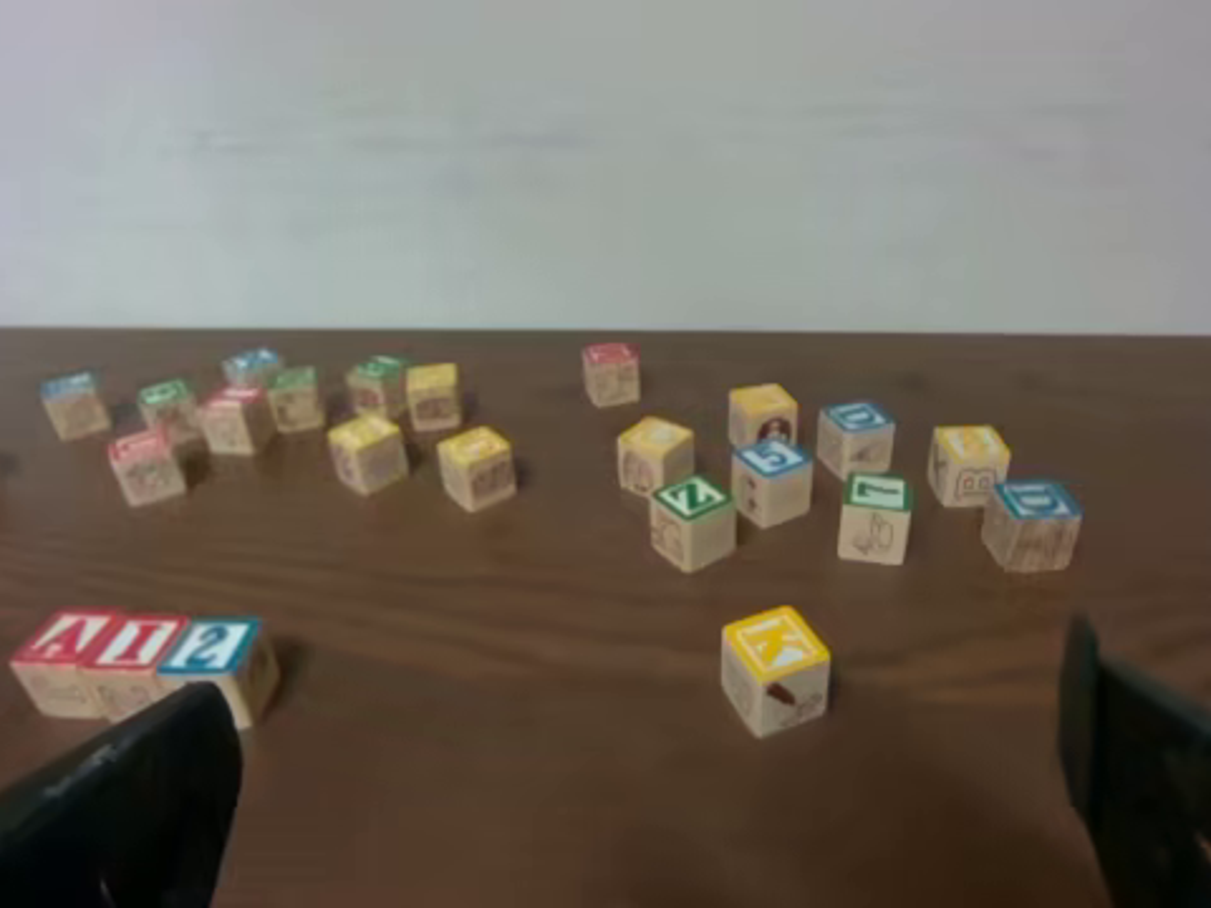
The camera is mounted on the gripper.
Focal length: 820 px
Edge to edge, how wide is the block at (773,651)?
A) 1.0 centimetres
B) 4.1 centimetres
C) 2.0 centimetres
B)
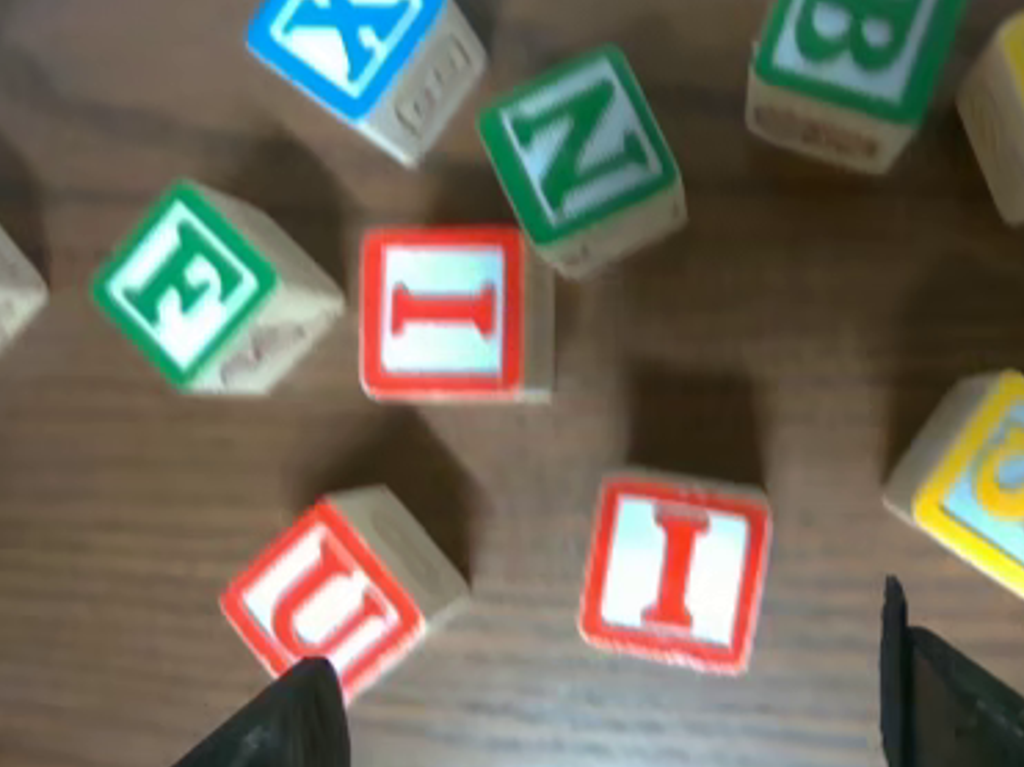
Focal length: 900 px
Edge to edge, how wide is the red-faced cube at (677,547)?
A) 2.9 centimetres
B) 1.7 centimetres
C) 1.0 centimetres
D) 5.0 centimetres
A)
